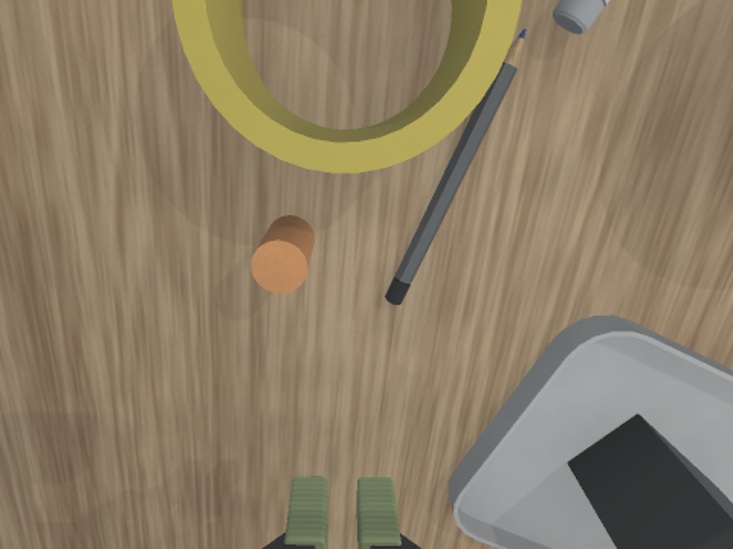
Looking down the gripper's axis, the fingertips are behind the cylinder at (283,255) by 2.4 in.
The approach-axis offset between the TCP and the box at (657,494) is 1.9 in.
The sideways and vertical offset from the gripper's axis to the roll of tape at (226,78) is 1.3 in left and 4.2 in up.
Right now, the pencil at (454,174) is 4.8 in from the gripper tips.
